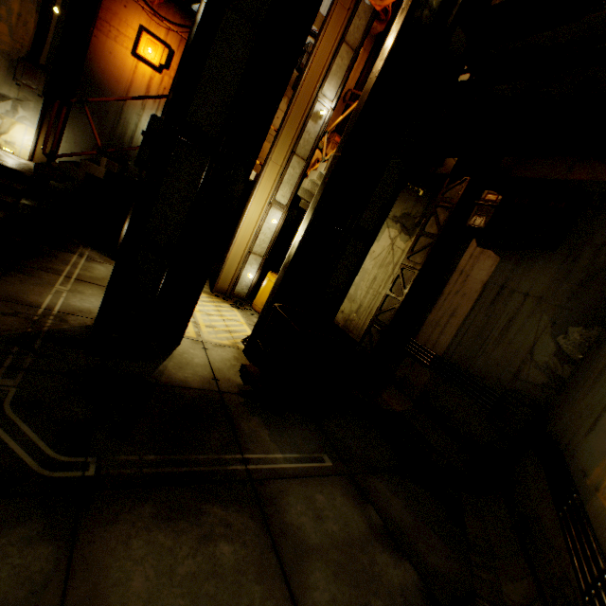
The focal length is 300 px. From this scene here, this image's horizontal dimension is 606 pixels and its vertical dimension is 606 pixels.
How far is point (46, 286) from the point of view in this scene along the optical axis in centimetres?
493

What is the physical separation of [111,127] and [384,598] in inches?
444

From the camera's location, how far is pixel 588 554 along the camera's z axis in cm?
259

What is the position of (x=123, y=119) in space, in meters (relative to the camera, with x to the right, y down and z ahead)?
(-5.04, -5.15, 8.52)

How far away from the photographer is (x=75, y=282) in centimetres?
550

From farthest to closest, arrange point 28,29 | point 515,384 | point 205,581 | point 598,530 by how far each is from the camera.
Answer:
point 28,29 > point 515,384 > point 598,530 > point 205,581

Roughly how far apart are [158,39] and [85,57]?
75.2 inches

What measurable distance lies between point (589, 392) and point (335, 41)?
9.06 meters

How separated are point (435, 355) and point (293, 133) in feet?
21.8

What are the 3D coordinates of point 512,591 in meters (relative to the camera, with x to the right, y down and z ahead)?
(2.18, 3.00, 3.16)

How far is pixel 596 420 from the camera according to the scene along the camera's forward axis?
3.50 m

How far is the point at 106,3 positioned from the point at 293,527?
11.7m

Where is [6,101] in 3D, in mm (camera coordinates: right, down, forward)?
(-7271, -4929, 7422)

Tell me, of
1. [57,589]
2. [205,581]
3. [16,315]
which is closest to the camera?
[57,589]

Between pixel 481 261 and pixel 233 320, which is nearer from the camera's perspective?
pixel 481 261

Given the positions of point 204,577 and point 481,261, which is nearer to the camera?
point 204,577

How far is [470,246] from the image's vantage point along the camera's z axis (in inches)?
250

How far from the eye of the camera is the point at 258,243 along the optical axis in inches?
352

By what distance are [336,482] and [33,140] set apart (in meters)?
10.5

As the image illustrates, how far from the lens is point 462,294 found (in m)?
6.20

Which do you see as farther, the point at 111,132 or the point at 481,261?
the point at 111,132

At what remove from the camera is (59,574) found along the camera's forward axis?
6.13 feet

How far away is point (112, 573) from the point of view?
1.99m
